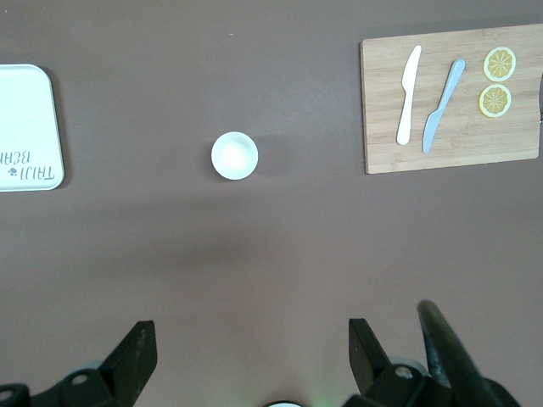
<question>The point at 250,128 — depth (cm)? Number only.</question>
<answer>60.6</answer>
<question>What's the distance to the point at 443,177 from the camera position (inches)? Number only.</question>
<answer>24.9</answer>
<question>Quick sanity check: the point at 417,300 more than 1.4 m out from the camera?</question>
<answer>no</answer>
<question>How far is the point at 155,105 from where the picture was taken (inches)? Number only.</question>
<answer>23.3</answer>
